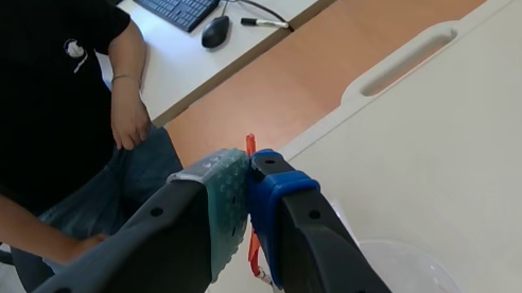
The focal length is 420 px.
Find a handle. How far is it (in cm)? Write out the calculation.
Location: (438, 35)
Edge pixels: (342, 102), (456, 23)
Size in pixels = sqrt((456 - 342)^2 + (102 - 23)^2) = 139 px
Physical size: about 12.9 cm
Distance from the camera = focal length * physical size / size in pixels = 420 * 12.9 / 139 = 39.0 cm
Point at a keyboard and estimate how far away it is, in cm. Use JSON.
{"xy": [174, 1], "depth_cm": 112.6}
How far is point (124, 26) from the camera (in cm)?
98.7
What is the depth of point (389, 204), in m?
0.31
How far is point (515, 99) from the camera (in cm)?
31.1
